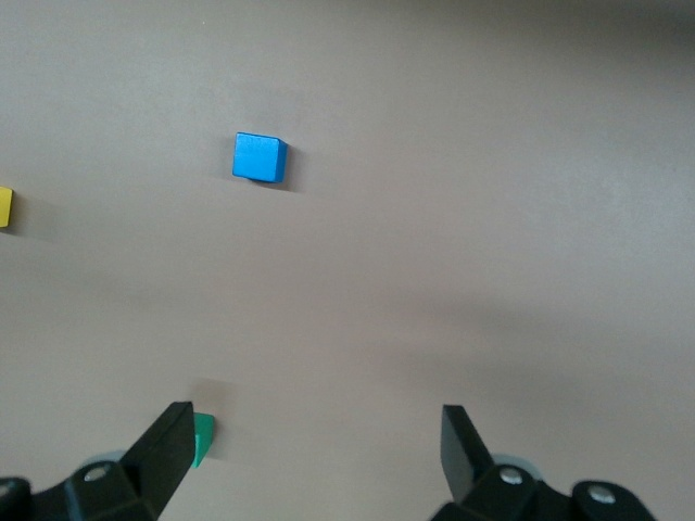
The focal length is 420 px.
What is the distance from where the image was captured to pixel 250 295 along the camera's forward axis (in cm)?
54.9

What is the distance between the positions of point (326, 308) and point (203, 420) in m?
0.230

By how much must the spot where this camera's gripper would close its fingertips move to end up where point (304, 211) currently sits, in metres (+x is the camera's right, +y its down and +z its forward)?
(-0.046, -0.124, 0.364)

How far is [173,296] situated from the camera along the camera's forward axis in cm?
55.3

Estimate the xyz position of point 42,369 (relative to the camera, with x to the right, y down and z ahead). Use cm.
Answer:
(-42.6, 14.9, 57.7)

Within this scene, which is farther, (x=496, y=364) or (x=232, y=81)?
(x=496, y=364)

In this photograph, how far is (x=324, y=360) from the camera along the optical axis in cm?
56.1

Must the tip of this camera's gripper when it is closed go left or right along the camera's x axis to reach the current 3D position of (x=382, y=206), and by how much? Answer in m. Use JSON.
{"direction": "right", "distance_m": 0.051}

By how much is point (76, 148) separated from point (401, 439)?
0.570m

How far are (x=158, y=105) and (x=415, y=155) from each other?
321 mm

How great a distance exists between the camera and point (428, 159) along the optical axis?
51.3 cm

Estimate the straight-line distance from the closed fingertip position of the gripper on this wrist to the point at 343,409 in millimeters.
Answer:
433

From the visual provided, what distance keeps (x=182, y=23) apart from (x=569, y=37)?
1.491 feet

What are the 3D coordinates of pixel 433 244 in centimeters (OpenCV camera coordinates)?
(10.5, -2.2, 53.0)

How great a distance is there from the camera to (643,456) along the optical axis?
56.9 cm

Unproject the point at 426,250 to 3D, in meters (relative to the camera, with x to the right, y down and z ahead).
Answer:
(0.096, -0.015, 0.532)

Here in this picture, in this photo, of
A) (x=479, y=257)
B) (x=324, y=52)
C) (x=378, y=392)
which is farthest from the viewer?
(x=378, y=392)

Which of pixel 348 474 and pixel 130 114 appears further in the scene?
pixel 348 474

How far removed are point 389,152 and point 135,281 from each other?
370 mm

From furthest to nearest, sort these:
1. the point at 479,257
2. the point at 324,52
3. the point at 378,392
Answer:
the point at 378,392, the point at 479,257, the point at 324,52

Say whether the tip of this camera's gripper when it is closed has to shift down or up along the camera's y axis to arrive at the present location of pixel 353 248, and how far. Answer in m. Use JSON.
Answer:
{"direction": "up", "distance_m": 0.078}

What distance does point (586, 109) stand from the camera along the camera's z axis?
497 mm

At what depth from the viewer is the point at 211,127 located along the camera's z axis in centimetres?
51.4

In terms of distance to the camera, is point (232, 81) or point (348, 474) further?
point (348, 474)

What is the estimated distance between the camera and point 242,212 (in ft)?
1.742

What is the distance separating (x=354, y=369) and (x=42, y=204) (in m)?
0.459

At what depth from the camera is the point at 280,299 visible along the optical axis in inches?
21.61
